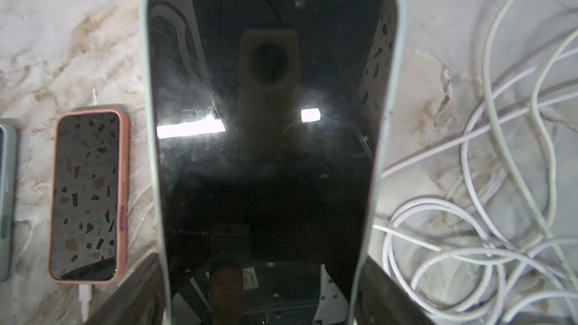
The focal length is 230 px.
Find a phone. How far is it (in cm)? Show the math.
Location: (90, 171)
Endpoints: (52, 194), (127, 197)
Size in the image = sqrt((127 - 52)^2 + (197 - 194)^2) = 75 px
True size ≈ 7.6 cm
Distance from the camera = focal length * true size / size in the image = 230 * 7.6 / 75 = 23.3 cm
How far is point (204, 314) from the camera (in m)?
0.09
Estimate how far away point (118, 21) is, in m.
0.25
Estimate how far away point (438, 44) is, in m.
0.21
